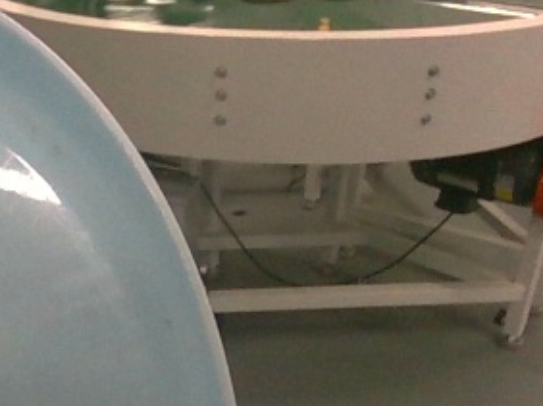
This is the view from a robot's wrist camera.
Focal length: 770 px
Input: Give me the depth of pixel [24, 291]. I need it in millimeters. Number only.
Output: 116
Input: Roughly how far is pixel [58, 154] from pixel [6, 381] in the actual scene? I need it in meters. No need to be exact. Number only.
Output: 0.04
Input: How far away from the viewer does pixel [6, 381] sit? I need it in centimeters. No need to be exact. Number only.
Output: 11
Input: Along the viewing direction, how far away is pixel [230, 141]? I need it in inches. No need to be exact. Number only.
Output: 57
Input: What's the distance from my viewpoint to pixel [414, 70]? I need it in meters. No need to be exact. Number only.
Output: 1.46
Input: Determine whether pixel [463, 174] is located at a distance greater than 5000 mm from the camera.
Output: No.
